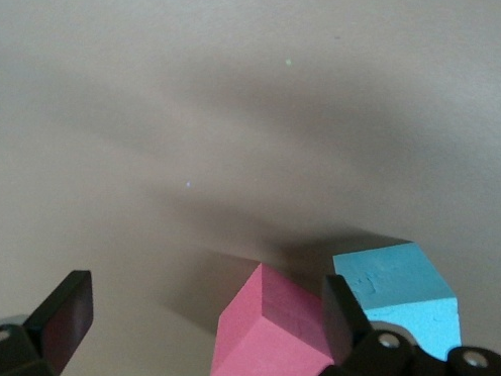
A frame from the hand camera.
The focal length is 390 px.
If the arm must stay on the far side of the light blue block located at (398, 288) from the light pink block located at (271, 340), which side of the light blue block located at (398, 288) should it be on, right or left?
right
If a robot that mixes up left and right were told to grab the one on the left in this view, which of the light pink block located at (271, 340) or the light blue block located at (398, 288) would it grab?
the light blue block
